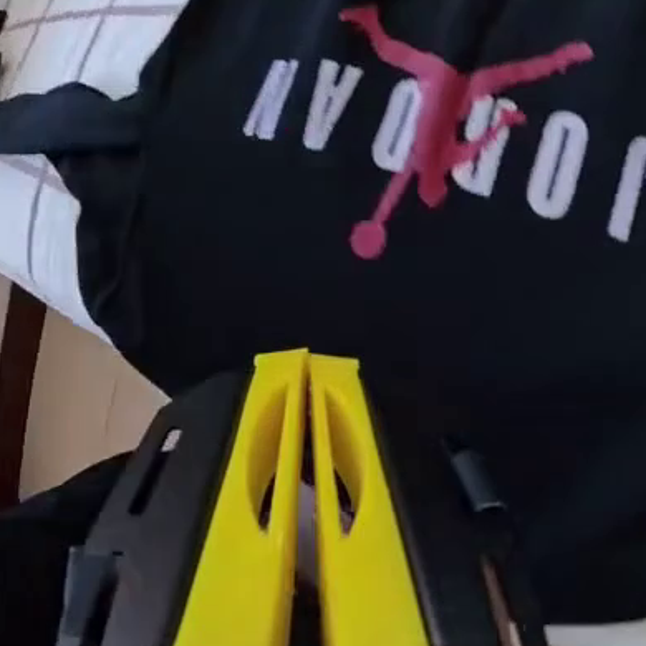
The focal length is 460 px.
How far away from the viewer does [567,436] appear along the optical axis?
0.673ft

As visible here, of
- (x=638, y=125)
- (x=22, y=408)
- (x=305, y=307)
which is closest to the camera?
(x=638, y=125)

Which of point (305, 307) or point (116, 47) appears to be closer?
point (305, 307)

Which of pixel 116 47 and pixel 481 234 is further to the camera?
pixel 116 47

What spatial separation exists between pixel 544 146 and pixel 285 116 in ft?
0.501

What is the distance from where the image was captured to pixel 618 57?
7.98 inches

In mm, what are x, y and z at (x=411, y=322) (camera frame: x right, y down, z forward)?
(47, -1, 247)

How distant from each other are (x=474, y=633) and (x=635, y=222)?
0.214 meters

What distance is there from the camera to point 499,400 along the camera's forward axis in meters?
0.224

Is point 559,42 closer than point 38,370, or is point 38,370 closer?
point 559,42

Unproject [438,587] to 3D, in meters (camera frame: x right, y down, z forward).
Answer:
(0.019, 0.041, 0.064)

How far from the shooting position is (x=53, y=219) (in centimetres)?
40.1

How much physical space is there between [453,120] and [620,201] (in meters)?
0.096

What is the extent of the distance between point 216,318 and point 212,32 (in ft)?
0.715

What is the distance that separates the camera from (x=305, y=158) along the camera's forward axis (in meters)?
0.277

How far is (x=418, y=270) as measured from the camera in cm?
24.6

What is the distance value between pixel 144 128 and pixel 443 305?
263 millimetres

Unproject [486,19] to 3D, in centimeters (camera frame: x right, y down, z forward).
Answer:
(9.2, -17.8, 23.3)

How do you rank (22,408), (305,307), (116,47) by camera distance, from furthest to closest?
(22,408), (116,47), (305,307)

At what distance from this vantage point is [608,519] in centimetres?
18.7

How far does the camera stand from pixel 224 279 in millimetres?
303

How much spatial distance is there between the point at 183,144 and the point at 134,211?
0.064 metres

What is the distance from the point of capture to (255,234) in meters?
0.291
